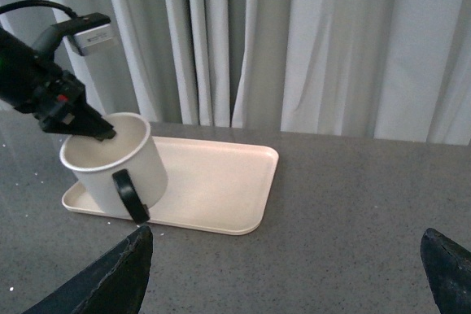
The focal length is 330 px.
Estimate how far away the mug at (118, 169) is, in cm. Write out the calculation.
True span ≈ 9.8 cm
Opposite edges: (90, 193), (153, 141)
Span in pixels = sqrt((153 - 90)^2 + (193 - 141)^2) = 82 px
Depth = focal length * true span / span in pixels = 330 * 9.8 / 82 = 39.4 cm
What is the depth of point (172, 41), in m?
0.613
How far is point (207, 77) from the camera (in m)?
0.644
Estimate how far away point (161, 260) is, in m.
0.401
